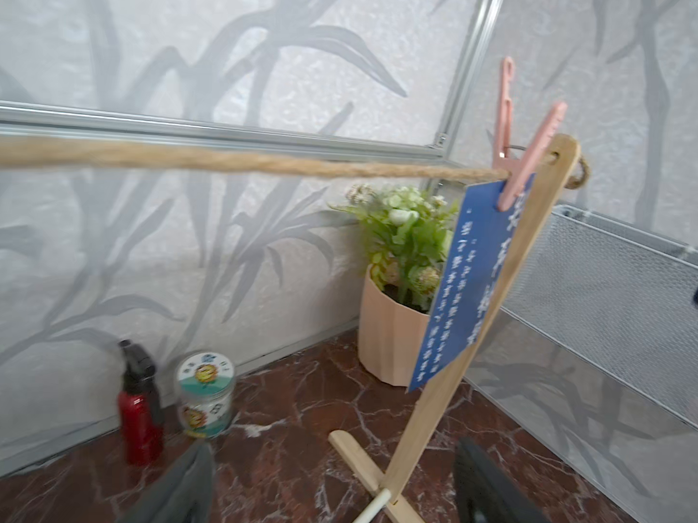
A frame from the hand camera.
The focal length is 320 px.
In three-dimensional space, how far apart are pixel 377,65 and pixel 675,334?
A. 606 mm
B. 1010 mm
A
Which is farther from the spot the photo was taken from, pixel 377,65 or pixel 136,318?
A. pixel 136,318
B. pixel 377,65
B
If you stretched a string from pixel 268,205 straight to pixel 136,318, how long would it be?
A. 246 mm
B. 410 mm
A
